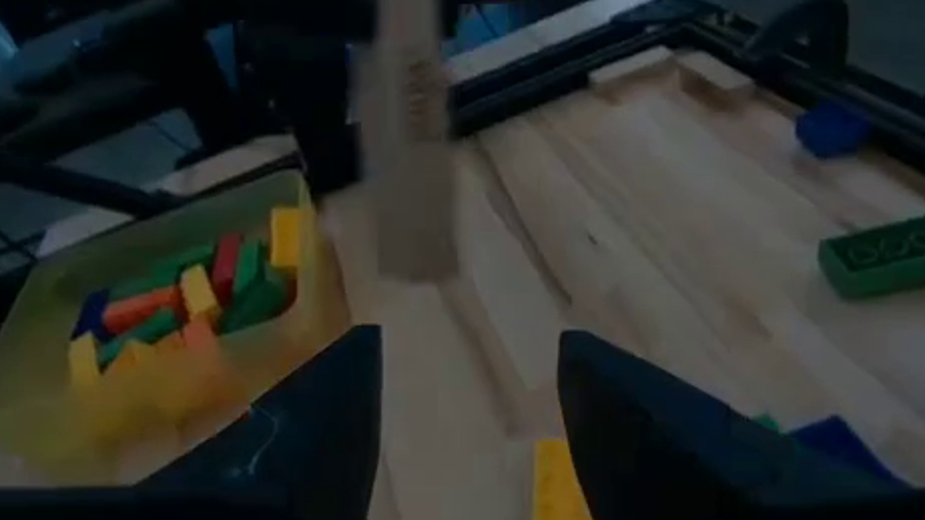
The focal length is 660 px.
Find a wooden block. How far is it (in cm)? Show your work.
Position in the image: (653, 59)
Opposite edges: (591, 87), (667, 49)
Apparent size = √((667 - 591)² + (87 - 49)²) = 85 px
True size ≈ 8.0 cm
Distance from the camera = focal length × true size / apparent size = 660 × 8.0 / 85 = 62.1 cm
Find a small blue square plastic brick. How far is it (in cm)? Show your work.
Position in the image: (831, 125)
Opposite edges: (811, 108), (853, 151)
Apparent size = √((853 - 811)² + (151 - 108)²) = 60 px
True size ≈ 4.1 cm
Distance from the camera = focal length × true size / apparent size = 660 × 4.1 / 60 = 45.1 cm
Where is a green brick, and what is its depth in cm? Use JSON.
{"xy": [915, 253], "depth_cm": 35.6}
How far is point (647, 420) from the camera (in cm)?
7.5
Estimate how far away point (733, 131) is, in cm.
51.5
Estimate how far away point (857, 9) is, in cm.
209.7
